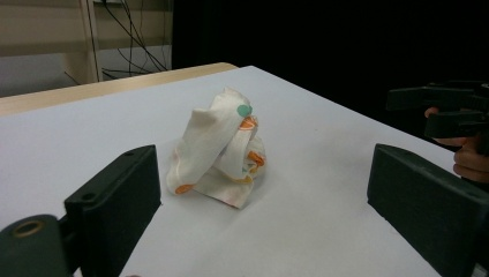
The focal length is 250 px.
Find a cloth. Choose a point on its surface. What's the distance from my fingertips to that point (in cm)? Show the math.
Where the fingertips would meet: at (265, 155), depth ≈ 11.4 cm
Cloth: at (218, 164), depth ≈ 25.5 cm
Ahead = object depth - fingertip depth = 25.5 - 11.4 = 14.1 cm
Right of the fingertips ≈ -3.6 cm
Down from the fingertips ≈ 1.9 cm
Total distance = √(ahead² + right² + down²) = √(14.1² + (-3.6)² + 1.9²) = 14.7 cm
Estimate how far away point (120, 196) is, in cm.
7.0
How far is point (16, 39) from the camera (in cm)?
130.8
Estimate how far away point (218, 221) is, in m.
0.258
